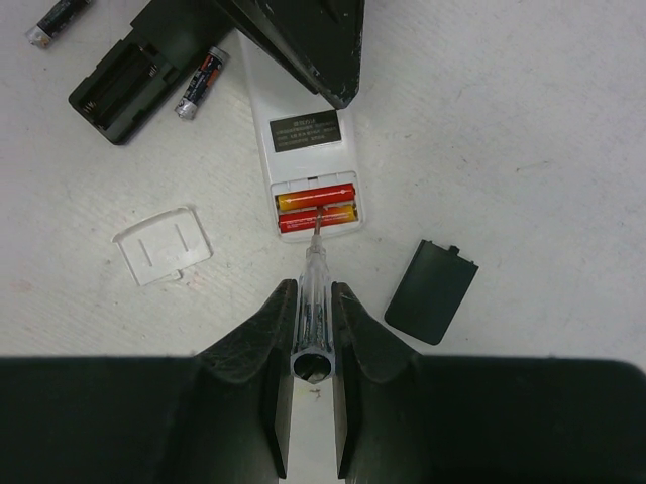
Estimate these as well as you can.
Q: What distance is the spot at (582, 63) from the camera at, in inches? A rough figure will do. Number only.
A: 9
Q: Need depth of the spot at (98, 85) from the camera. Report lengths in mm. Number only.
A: 218
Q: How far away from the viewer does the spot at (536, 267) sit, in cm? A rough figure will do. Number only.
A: 25
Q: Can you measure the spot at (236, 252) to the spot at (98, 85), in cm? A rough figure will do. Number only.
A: 12
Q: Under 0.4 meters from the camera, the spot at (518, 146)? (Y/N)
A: Y
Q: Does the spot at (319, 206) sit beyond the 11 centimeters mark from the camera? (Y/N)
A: Y
